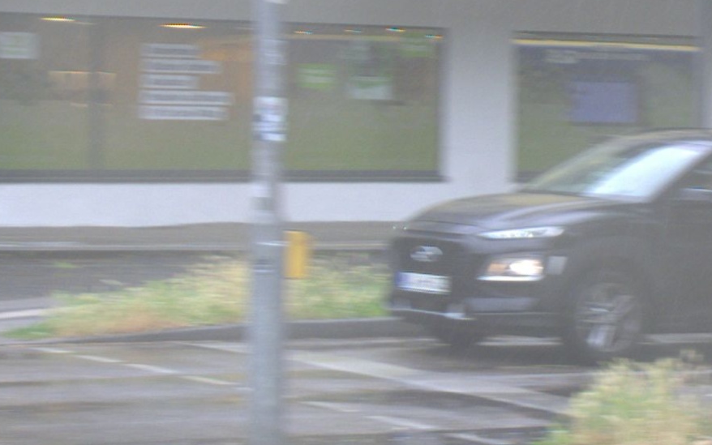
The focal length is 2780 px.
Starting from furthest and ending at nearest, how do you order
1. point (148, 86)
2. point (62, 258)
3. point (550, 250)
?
1. point (148, 86)
2. point (62, 258)
3. point (550, 250)

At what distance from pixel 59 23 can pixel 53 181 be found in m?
5.97

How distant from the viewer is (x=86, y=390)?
51.8 feet

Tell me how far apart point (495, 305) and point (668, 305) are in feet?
3.83

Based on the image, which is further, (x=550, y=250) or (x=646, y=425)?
(x=550, y=250)

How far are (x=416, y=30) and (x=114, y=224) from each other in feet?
31.1

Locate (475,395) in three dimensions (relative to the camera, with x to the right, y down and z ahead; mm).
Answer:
(690, 991, 16069)

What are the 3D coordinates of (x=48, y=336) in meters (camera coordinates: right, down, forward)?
(-2.06, 0.76, 18.65)

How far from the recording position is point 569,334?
1761cm

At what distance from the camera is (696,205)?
1813cm

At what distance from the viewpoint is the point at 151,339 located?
18.7 metres

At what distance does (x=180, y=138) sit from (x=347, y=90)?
2.48 metres

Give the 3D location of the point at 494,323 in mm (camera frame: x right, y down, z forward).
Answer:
(878, 636, 17670)

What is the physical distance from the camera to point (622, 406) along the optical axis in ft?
43.6

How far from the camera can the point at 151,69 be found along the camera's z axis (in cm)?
4053

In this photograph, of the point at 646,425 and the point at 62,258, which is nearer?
the point at 646,425

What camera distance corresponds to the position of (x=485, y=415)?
14.8 metres

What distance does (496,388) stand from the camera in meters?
16.4

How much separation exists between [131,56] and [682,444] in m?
27.9

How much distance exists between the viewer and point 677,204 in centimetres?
1812

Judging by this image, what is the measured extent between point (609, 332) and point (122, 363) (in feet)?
11.1

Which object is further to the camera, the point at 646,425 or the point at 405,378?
the point at 405,378

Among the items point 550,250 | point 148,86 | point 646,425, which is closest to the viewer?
point 646,425
